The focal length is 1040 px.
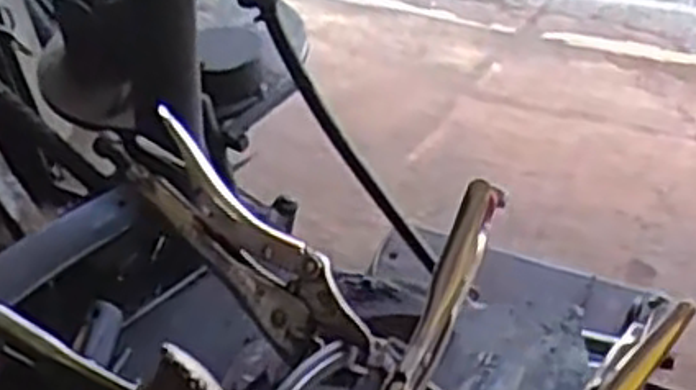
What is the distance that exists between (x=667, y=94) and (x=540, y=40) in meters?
0.350

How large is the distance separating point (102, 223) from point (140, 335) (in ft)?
0.316

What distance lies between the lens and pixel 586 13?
2815 millimetres

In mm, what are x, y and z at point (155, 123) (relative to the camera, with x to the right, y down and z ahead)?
(-124, -46, 667)

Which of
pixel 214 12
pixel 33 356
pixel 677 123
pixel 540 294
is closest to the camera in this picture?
pixel 33 356

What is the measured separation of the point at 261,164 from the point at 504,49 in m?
0.943

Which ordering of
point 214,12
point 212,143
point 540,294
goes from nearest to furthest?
point 212,143 < point 214,12 < point 540,294

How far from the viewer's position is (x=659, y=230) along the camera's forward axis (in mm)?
1978

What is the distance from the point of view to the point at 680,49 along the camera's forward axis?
2632 mm

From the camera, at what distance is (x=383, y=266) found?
3.975ft

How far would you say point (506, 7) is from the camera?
280.8 cm

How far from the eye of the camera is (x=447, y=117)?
2423 millimetres

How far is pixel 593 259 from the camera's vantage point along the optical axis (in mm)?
1918

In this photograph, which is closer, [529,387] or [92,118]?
[529,387]

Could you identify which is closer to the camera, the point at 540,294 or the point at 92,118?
the point at 92,118

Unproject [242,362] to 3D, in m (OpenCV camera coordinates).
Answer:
(-0.075, 0.118, 0.724)

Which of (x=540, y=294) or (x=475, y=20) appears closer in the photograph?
(x=540, y=294)

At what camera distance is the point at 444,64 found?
258.3 cm

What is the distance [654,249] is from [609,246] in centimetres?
8.1

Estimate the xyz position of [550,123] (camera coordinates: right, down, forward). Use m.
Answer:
(0.454, -0.159, 2.347)

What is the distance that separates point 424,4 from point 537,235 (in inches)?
44.63

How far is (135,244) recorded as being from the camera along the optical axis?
0.854m

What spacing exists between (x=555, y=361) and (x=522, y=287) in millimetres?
448
